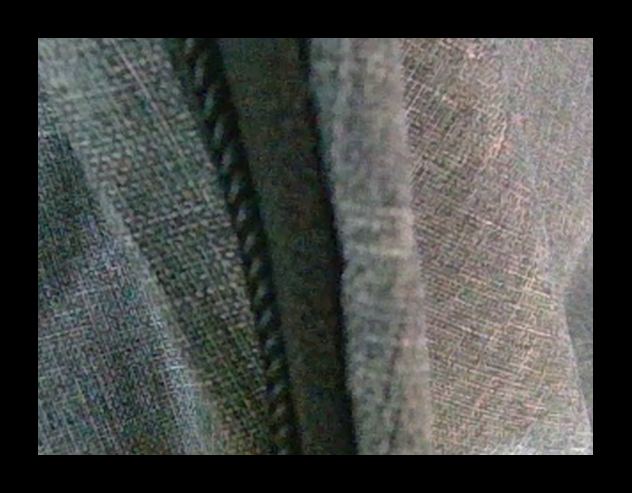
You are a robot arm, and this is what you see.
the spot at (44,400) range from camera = 9.2 cm
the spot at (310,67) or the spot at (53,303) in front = The spot at (310,67)
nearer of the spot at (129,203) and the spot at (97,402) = The spot at (129,203)
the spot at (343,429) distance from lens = 5.8 cm
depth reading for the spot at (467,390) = 10.5 cm
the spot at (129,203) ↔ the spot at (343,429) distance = 2.7 cm
